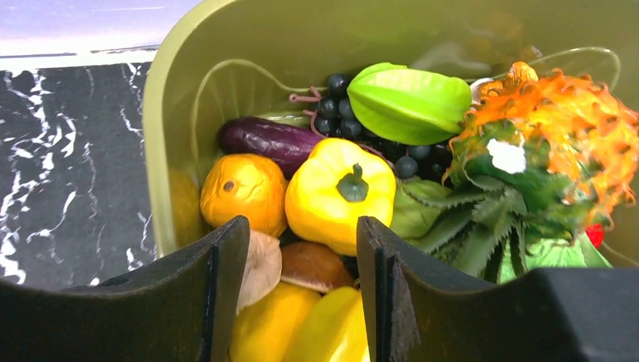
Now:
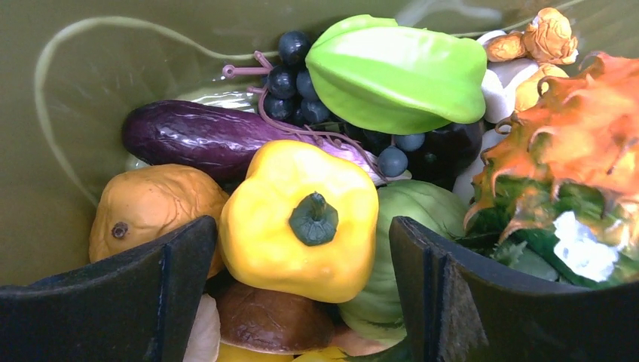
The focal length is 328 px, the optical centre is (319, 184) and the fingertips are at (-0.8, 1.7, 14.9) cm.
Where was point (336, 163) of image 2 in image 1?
[369, 155]
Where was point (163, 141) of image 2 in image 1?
[248, 141]
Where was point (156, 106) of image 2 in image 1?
[242, 119]
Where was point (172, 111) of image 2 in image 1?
[253, 123]
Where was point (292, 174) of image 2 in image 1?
[339, 158]
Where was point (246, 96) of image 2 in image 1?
[299, 120]
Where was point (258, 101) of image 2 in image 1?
[310, 121]
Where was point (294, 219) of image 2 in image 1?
[340, 185]
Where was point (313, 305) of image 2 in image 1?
[341, 260]
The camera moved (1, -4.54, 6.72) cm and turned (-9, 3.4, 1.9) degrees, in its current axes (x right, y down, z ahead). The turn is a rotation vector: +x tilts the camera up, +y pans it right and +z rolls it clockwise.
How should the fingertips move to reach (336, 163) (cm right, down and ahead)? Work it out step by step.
In image 1: (369, 155)
Lens distortion: small
Corrected for the turn = (369, 155) rotated by (9, -3.4, -1.9) degrees = (348, 101)
Shift in y = 101 − 163 = -62 px
Pixels from centre = 101 − 184 = -83 px
Depth = (focal length × move down − pixels from centre × move ahead) ÷ shift = (328 × (-4.54) − (-83) × 6.72) ÷ (-62) = (-1489.12 − (-557.76)) ÷ (-62) = -931.36 ÷ (-62) = 15.0 cm
Right of the camera = (x − centre x) × depth ÷ focal length = (336 − 319) × 15.0 ÷ 328 = 0.8 cm
Down from the camera = (y − centre y) × depth ÷ focal length = (163 − 184) × 15.0 ÷ 328 = -1.0 cm
Offset = (right, down, depth) − fingertips = (0.8, -1.0, 15.0) − (-0.8, 1.7, 14.9) = (1.6, -2.7, 0.1) cm
Between the fingers? no
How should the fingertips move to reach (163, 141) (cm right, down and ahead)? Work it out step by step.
In image 1: (248, 141)
Lens distortion: small
Corrected for the turn = (248, 141) rotated by (9, -3.4, -1.9) degrees = (222, 89)
Shift in x = 222 − 163 = 59 px
Pixels from centre = 222 − 319 = -97 px
Depth = (focal length × move right − pixels from centre × move ahead) ÷ shift = (328 × 1 − (-97) × 6.72) ÷ 59 = (328 − (-651.84)) ÷ 59 = 979.84 ÷ 59 = 16.6 cm
Right of the camera = (x − centre x) × depth ÷ focal length = (163 − 319) × 16.6 ÷ 328 = -7.9 cm
Down from the camera = (y − centre y) × depth ÷ focal length = (141 − 184) × 16.6 ÷ 328 = -2.2 cm
Offset = (right, down, depth) − fingertips = (-7.9, -2.2, 16.6) − (-0.8, 1.7, 14.9) = (-7.1, -3.9, 1.7) cm
Between the fingers? no
